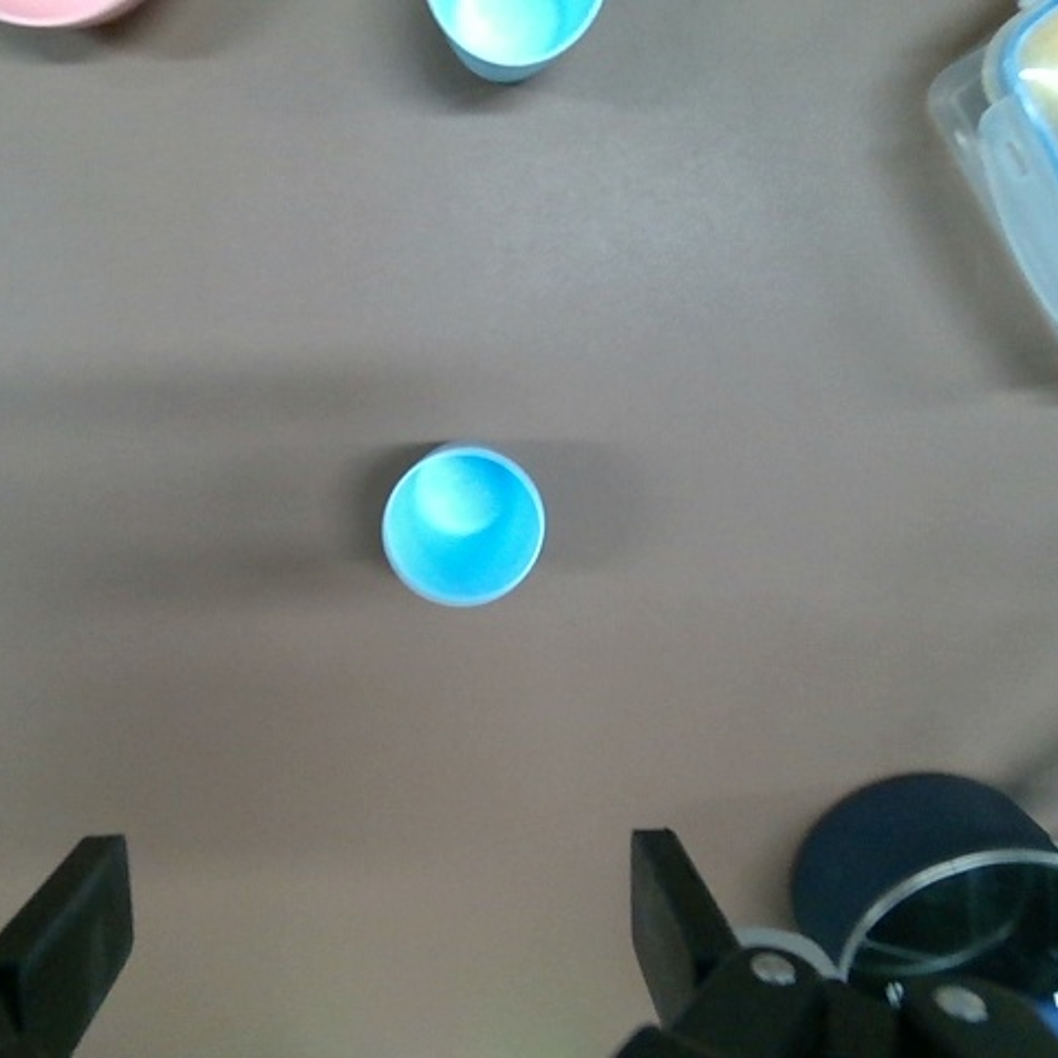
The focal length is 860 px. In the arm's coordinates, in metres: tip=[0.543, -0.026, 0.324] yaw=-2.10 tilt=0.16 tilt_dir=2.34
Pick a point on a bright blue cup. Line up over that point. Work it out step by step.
Bright blue cup: at (466, 519)
Where the gripper would land: (439, 485)
Offset right in the picture ≈ 0.015 m
Offset up in the picture ≈ -0.019 m
Picture right, in the arm's axes = (cos(yaw), sin(yaw)) = (cos(-2.10), sin(-2.10)) = (-0.505, -0.863)
Picture up, in the arm's axes = (-sin(yaw), cos(yaw)) = (0.863, -0.505)
Move = offset right · picture right + offset up · picture up = 0.015 · (-0.505, -0.863) + (-0.019) · (0.863, -0.505) = (-0.024, -0.003) m
New position = tip + move = (0.543, -0.026) + (-0.024, -0.003) = (0.519, -0.029) m
Length of the move = √((-0.024)² + (-0.003)²) = 0.024 m
Lined up to begin with (within 0.02 m)? 0.024 ≥ 0.02, so no
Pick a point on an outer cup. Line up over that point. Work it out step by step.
Outer cup: at (922, 876)
Where the gripper would land: (439, 485)
Offset right in the picture ≈ 0.263 m
Offset up in the picture ≈ -0.204 m
Picture right, in the arm's axes = (cos(yaw), sin(yaw)) = (cos(-2.10), sin(-2.10)) = (-0.505, -0.863)
Picture up, in the arm's axes = (-sin(yaw), cos(yaw)) = (0.863, -0.505)
Move = offset right · picture right + offset up · picture up = 0.263 · (-0.505, -0.863) + (-0.204) · (0.863, -0.505) = (-0.309, -0.124) m
New position = tip + move = (0.543, -0.026) + (-0.309, -0.124) = (0.234, -0.150) m
Length of the move = √((-0.309)² + (-0.124)²) = 0.333 m
Lined up to begin with (within 0.02 m)? 0.333 ≥ 0.02, so no
